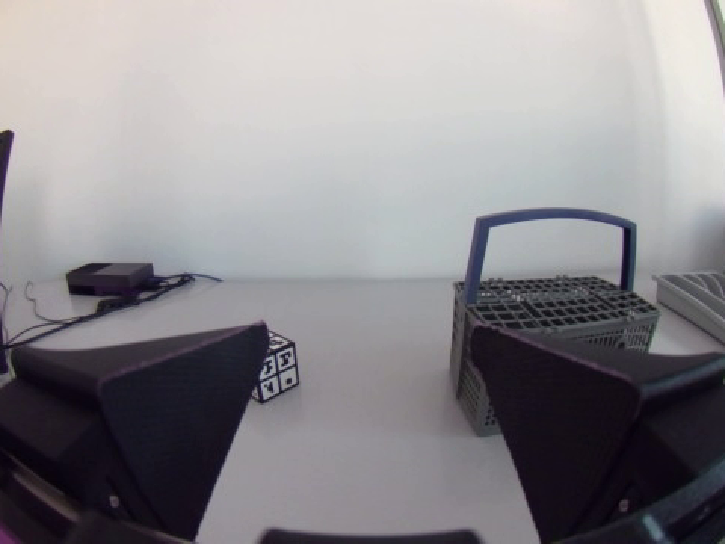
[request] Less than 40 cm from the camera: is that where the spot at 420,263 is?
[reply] nope
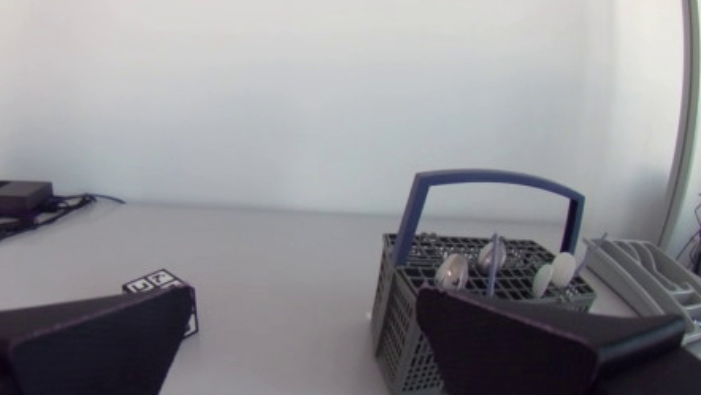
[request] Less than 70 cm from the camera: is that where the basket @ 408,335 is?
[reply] yep
